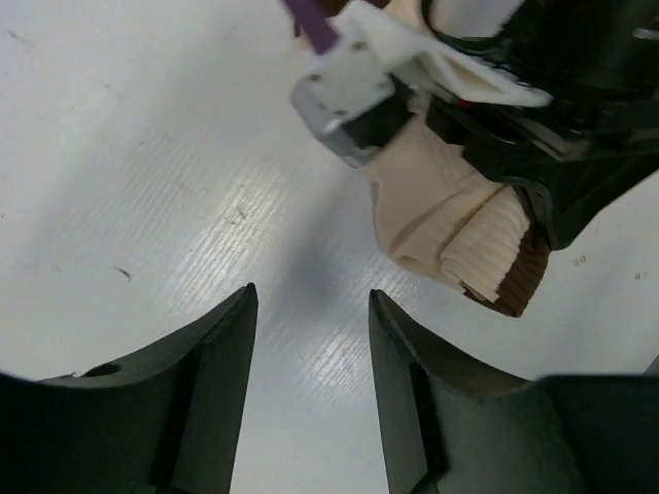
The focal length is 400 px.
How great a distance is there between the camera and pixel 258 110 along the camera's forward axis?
23.4 cm

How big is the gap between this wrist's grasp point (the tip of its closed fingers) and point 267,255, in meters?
0.099

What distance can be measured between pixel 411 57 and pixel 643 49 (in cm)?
7.9

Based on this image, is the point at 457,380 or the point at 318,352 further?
the point at 318,352

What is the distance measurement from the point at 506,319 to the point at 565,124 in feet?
0.520

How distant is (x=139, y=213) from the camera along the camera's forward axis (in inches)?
9.25

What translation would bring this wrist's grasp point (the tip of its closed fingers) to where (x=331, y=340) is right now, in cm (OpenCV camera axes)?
(0.8, 3.8, 10.1)

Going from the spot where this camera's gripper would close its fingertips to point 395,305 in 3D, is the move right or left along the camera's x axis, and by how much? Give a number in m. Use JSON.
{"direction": "right", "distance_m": 0.027}

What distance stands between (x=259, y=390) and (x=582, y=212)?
0.685 feet

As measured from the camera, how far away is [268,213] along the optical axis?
240mm

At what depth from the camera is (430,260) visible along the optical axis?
22.9cm

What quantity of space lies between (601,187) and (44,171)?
299 millimetres

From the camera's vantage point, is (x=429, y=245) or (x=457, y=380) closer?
(x=457, y=380)

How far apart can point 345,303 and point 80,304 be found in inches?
6.25

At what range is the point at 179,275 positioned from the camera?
9.45 inches

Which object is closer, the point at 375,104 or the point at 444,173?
the point at 375,104

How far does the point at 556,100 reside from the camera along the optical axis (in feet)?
0.426

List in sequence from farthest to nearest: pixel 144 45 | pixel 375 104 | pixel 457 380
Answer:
1. pixel 144 45
2. pixel 375 104
3. pixel 457 380

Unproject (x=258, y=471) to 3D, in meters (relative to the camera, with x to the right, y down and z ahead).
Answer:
(-0.044, 0.142, 0.256)

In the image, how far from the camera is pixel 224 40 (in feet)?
0.750

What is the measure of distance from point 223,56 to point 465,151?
152mm

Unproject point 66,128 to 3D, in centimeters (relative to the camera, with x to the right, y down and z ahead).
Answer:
(-15.0, -7.0, 22.8)

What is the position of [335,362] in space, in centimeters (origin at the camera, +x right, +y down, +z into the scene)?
(0.5, 7.1, 25.2)

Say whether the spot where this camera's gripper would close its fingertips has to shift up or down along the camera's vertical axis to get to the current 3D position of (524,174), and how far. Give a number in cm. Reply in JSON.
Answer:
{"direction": "up", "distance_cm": 4.7}

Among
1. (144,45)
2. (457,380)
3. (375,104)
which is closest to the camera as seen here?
(457,380)

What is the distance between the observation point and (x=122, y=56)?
22.6 centimetres

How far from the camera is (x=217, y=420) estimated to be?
99 mm
